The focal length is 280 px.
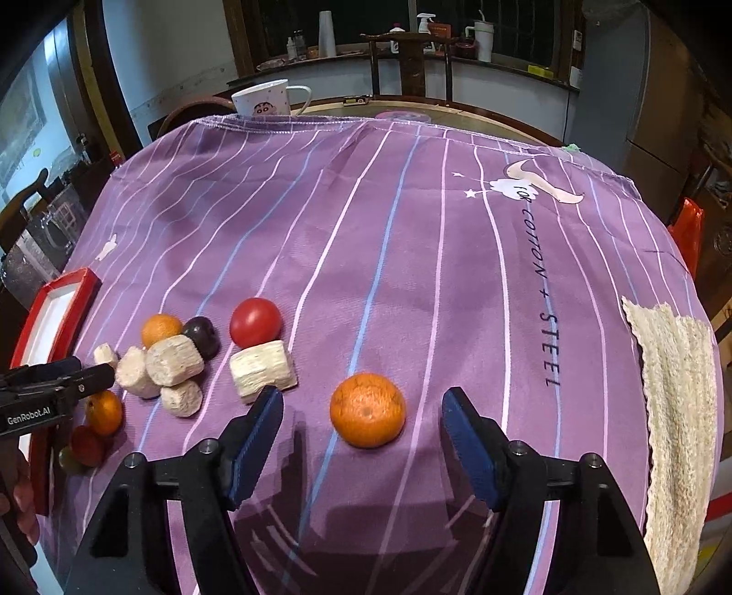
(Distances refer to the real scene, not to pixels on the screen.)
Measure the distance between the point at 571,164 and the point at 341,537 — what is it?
48.1cm

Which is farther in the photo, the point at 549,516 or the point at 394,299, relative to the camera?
the point at 394,299

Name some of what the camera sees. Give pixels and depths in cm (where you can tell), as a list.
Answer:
- white mug (265, 98): 33.8 cm
- woven beige mat (676, 412)
- red tomato (255, 321): 15.6 cm
- mandarin (368, 409): 12.2 cm
- dark plum (201, 336): 16.3 cm

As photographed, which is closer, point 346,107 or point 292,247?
point 292,247

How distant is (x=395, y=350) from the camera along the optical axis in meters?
0.165

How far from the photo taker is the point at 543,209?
0.747 feet

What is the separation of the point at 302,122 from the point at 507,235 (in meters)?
0.384

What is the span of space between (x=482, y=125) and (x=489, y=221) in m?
0.370

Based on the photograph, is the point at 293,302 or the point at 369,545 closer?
the point at 369,545

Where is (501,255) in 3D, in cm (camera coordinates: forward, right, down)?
(19.6, 10.8, -4.6)

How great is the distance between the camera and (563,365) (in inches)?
5.69

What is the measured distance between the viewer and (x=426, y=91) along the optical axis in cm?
104.1

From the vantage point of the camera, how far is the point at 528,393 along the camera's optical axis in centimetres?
13.8

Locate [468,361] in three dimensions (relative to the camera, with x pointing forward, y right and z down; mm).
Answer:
(154, 62, 27)

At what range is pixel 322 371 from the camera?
0.529 feet

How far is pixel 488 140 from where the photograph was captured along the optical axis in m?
0.347

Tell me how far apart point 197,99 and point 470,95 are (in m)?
1.501

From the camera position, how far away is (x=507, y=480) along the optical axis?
2.31 inches
